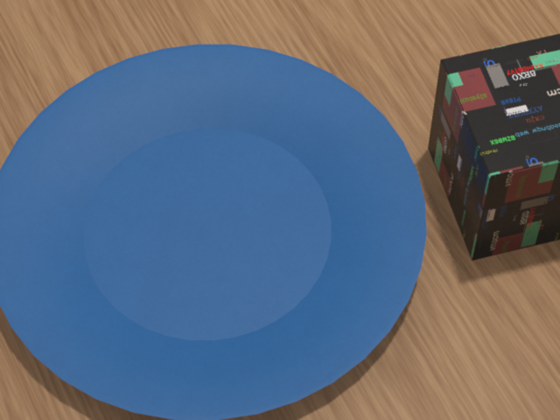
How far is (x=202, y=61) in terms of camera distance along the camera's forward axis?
0.721 metres

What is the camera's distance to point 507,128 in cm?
62.2

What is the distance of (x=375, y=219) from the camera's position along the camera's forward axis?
67.2cm

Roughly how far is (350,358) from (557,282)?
11.4 centimetres

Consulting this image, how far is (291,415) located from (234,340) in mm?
45

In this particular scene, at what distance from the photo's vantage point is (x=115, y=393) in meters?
0.620

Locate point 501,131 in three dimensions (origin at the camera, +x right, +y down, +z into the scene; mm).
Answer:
(101, -36, 621)

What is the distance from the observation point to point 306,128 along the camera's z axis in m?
0.704

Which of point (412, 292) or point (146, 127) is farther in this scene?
point (146, 127)

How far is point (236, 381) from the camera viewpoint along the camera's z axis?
625 mm

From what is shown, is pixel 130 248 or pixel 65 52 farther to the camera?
pixel 65 52

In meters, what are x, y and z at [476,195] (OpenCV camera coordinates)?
(0.091, -0.007, 0.637)

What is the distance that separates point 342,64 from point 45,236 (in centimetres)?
18.7

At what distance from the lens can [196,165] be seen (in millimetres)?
699

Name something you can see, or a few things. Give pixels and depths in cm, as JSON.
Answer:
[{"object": "plate", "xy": [207, 232], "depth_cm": 67.8}]

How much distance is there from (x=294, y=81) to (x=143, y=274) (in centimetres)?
13.2

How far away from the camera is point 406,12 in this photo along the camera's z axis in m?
0.756
